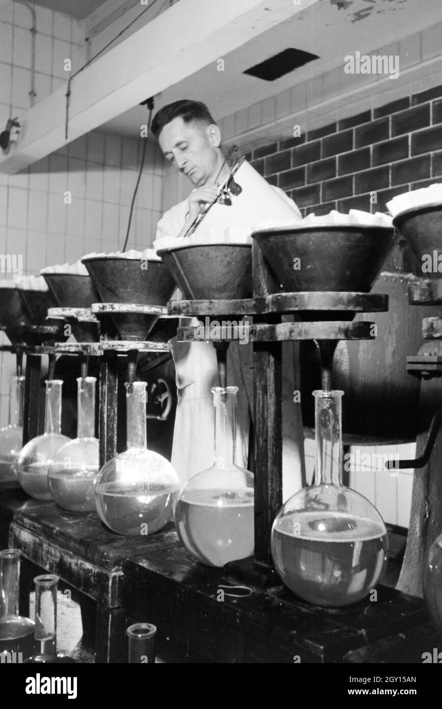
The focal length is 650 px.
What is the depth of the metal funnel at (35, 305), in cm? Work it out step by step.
Edges: (22, 302), (55, 302)
Real size ≈ 8.8 cm
Size in the image = 55 − 22 = 33 px
Distance = focal length × real size / size in the image = 650 × 8.8 / 33 = 173.3 cm
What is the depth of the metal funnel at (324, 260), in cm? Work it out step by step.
Edges: (252, 238), (394, 240)
Real size ≈ 19.1 cm
Size in the image = √((394 − 252)² + (240 − 238)²) = 142 px
Distance = focal length × real size / size in the image = 650 × 19.1 / 142 = 87.4 cm
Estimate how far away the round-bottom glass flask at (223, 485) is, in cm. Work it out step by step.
Edges: (214, 387), (214, 567)
Real size ≈ 29.9 cm
Size in the image = 567 − 387 = 180 px
Distance = focal length × real size / size in the image = 650 × 29.9 / 180 = 108.0 cm
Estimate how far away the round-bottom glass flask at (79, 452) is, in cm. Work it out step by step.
Edges: (81, 377), (70, 511)
Real size ≈ 30.6 cm
Size in the image = √((81 − 70)² + (511 − 377)²) = 134 px
Distance = focal length × real size / size in the image = 650 × 30.6 / 134 = 148.4 cm
